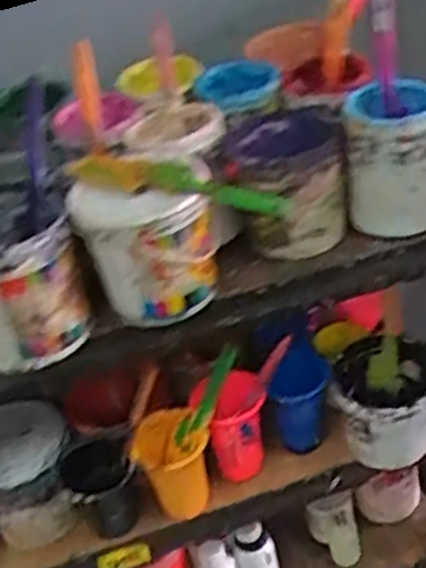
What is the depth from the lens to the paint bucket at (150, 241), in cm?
76.8
